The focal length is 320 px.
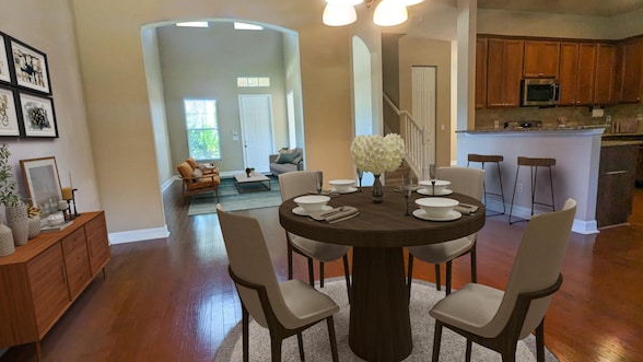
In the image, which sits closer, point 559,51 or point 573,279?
point 573,279

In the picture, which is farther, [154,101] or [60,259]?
[154,101]

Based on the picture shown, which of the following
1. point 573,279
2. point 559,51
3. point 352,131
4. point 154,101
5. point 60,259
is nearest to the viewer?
point 60,259

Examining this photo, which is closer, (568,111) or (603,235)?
(603,235)

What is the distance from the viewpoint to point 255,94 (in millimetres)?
9576

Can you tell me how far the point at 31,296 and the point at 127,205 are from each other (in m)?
2.23

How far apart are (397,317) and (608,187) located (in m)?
3.34

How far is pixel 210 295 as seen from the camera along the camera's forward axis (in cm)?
250

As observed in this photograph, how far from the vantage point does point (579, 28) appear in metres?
5.65

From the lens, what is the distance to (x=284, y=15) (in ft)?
13.6

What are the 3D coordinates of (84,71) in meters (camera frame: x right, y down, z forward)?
(-2.58, -1.19, 3.52)

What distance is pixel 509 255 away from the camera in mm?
3040

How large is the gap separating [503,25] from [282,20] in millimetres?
3606

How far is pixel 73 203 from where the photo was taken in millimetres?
2733

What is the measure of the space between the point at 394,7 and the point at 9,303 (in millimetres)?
3016

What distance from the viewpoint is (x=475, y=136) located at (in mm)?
4661

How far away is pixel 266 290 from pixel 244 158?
346 inches

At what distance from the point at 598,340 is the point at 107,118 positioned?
4.64 meters

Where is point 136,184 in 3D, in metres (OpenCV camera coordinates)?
(-2.19, 0.04, 3.82)

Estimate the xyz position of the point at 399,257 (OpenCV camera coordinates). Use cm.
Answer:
(41, 40, 169)

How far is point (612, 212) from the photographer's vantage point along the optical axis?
11.9 ft

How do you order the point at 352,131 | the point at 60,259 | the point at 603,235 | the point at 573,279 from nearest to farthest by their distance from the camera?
the point at 60,259
the point at 573,279
the point at 603,235
the point at 352,131

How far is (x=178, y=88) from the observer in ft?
29.3
